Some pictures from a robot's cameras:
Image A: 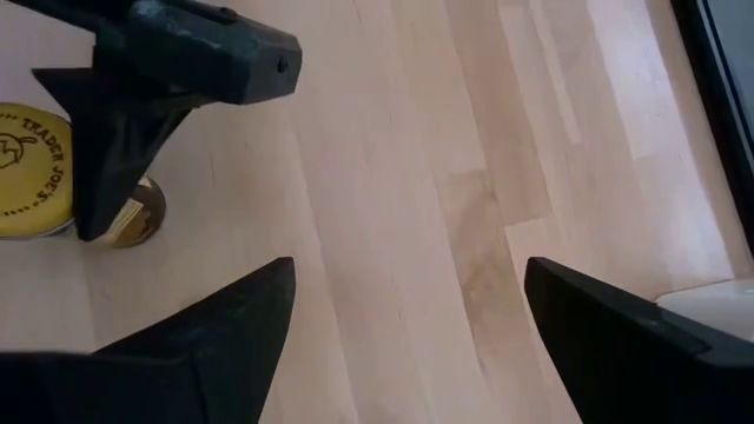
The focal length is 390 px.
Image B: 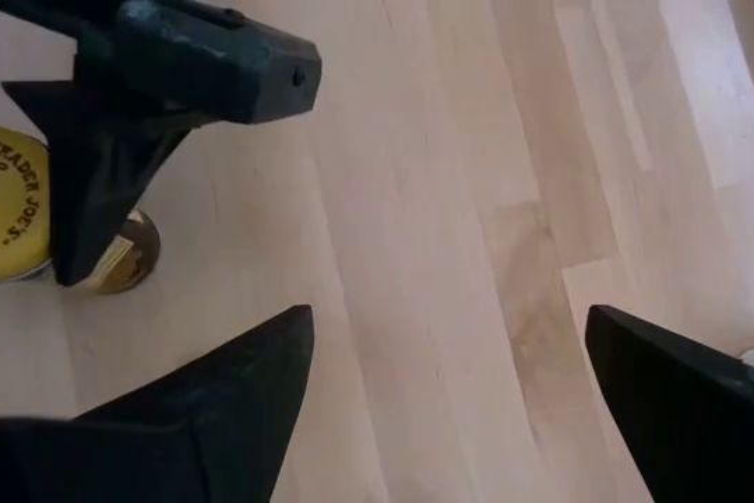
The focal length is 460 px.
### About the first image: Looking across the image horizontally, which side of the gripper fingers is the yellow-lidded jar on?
left

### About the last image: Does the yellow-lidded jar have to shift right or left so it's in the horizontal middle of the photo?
right

